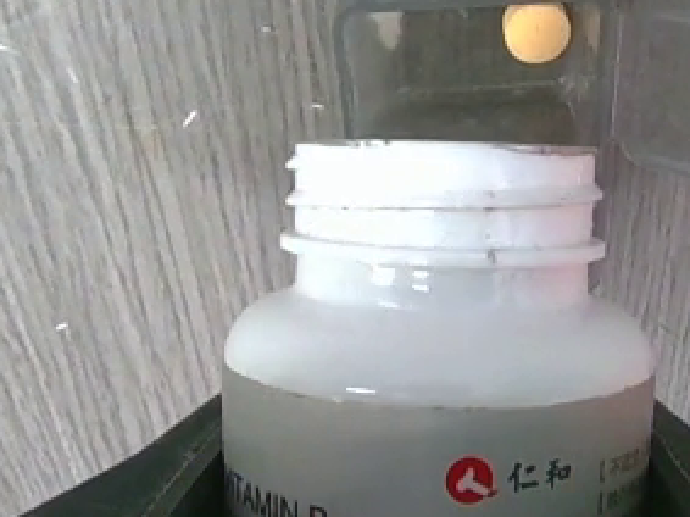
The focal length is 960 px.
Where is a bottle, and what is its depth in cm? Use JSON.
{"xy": [440, 406], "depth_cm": 9.0}
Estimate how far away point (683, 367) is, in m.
0.206
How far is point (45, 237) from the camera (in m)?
0.176
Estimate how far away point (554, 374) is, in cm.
9.5
